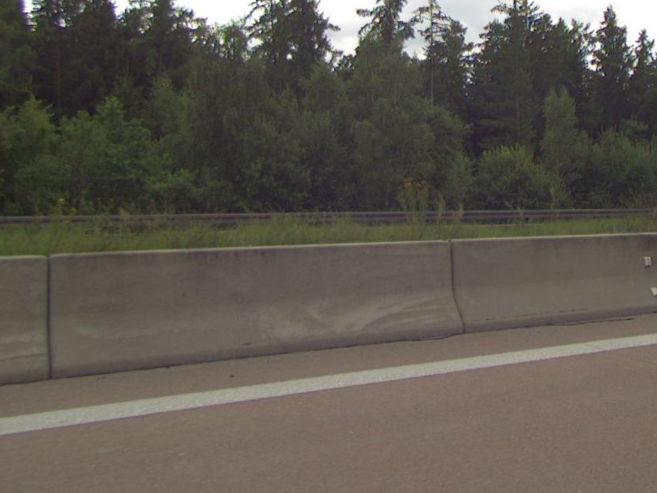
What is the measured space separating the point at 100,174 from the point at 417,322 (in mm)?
36440

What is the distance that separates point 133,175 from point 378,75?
14763 mm

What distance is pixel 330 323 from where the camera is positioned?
659 centimetres

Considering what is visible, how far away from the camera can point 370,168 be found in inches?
1740

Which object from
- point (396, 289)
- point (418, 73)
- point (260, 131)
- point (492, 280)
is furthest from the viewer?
point (418, 73)

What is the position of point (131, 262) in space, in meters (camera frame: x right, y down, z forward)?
(-1.46, 0.11, 5.97)

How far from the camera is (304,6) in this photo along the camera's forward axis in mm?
75658

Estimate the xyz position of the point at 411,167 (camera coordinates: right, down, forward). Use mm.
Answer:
(5107, -4644, 46814)

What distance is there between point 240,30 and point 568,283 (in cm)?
3896

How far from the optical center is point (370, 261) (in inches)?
272

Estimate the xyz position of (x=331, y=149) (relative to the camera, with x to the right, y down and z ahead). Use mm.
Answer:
(227, -5346, 43947)

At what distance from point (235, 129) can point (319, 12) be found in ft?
127

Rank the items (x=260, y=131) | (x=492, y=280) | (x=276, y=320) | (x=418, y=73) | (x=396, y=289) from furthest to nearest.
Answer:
(x=418, y=73), (x=260, y=131), (x=492, y=280), (x=396, y=289), (x=276, y=320)

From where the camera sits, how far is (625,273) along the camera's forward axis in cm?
824

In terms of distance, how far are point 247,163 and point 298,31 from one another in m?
39.2

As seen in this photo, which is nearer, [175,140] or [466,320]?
[466,320]

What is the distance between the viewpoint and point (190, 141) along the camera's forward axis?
44.0 metres

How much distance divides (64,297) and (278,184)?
35.2m

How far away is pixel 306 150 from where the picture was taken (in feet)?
145

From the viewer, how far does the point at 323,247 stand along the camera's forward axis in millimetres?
6725

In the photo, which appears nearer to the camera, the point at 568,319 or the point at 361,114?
the point at 568,319

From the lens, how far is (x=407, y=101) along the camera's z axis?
145ft

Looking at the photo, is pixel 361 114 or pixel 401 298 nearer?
pixel 401 298
